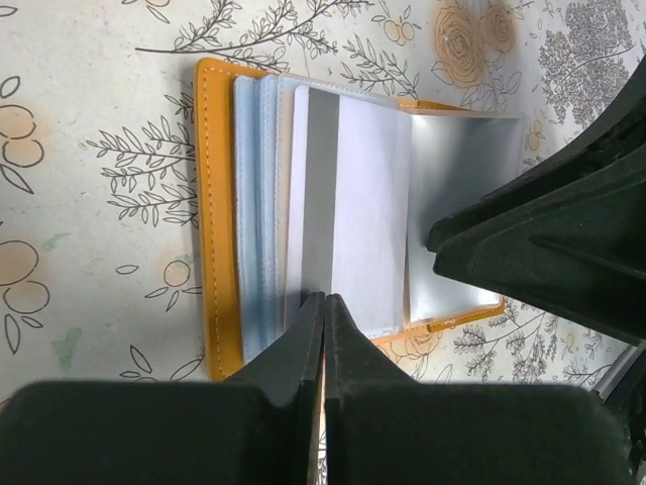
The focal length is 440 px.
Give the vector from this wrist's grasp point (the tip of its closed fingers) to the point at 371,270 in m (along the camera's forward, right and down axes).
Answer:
(0.018, 0.018, -0.010)

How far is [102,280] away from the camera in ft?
0.41

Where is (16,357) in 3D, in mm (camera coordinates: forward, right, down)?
(113, -79, 30)

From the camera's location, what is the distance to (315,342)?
0.10 m

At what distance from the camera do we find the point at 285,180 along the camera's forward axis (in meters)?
0.14

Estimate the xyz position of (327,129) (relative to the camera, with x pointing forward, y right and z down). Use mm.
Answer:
(152, 2, -39)

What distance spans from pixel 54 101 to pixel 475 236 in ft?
0.46

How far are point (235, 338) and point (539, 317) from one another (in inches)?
7.61

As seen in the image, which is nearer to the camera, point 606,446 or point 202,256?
point 606,446

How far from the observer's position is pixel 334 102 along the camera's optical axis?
15.4cm

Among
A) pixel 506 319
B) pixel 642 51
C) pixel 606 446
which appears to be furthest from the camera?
pixel 642 51

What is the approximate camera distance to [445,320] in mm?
201

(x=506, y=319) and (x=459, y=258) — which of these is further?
(x=506, y=319)

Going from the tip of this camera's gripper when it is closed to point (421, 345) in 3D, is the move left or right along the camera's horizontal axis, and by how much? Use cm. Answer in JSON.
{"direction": "right", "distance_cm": 4.4}

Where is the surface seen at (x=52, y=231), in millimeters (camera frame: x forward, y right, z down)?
(118, -73, -3)

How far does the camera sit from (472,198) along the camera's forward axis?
0.20 m

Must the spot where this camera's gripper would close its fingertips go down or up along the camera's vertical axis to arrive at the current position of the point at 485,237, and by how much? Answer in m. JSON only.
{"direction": "up", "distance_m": 0.022}

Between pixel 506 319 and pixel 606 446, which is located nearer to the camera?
pixel 606 446

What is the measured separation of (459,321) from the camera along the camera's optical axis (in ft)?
0.69

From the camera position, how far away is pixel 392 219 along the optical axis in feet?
0.57

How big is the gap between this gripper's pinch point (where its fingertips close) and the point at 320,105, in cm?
6.8

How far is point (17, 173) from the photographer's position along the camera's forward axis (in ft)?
0.38

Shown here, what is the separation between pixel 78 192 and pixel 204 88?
4.9cm

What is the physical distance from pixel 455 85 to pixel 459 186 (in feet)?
0.18

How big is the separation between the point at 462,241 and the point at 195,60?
0.11 metres

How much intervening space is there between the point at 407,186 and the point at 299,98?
0.06 meters

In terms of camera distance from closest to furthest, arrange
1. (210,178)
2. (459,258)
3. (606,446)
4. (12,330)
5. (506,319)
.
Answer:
(606,446)
(12,330)
(210,178)
(459,258)
(506,319)
